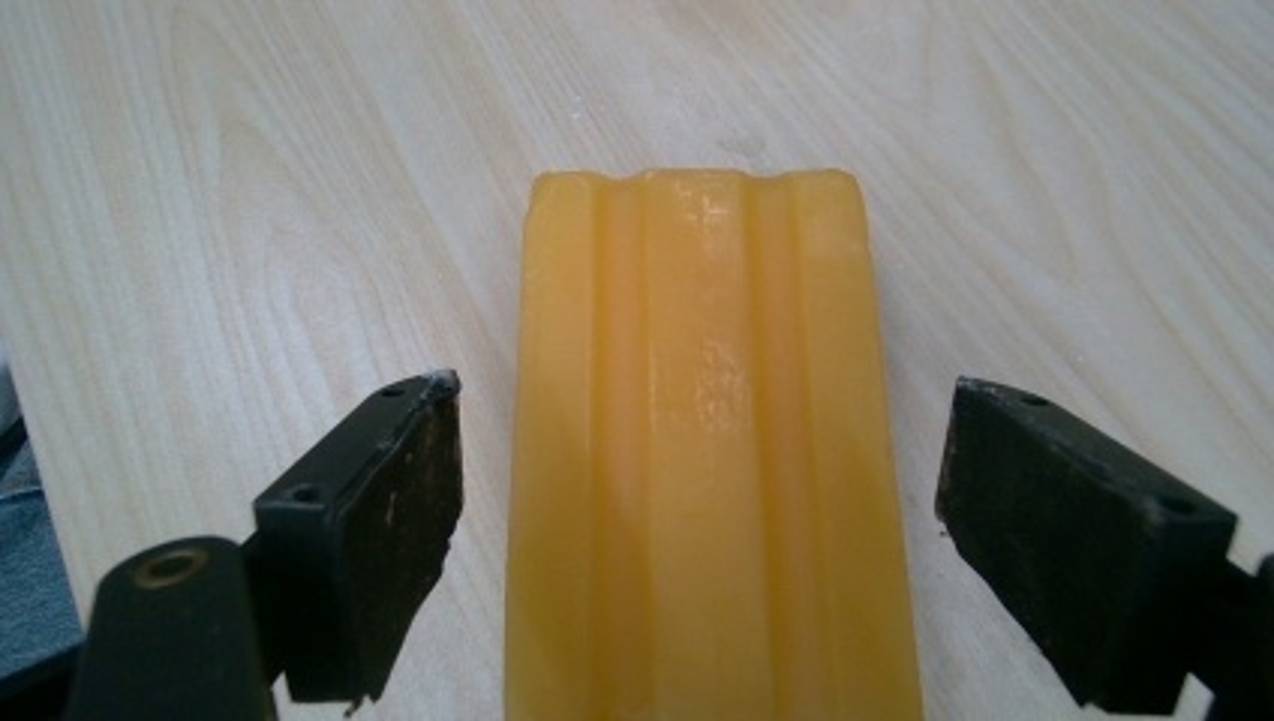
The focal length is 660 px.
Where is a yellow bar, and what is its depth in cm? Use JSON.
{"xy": [710, 602], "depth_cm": 11.5}
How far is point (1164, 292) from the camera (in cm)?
15.7
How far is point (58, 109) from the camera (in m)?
0.180
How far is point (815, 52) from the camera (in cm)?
17.9
